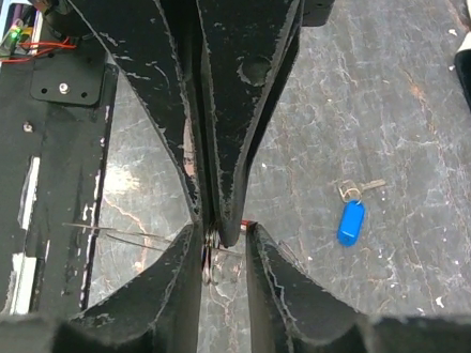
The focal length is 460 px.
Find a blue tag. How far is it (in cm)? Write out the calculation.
Location: (352, 216)
Edge pixels: (345, 245), (357, 200)
Size in pixels = sqrt((357 - 345)**2 + (245 - 200)**2) = 47 px
True size ~ 4.7 cm
Depth = focal length * true size / size in pixels = 460 * 4.7 / 47 = 46.0 cm
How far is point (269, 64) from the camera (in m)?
0.106
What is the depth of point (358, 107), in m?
0.511
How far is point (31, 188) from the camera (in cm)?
44.8
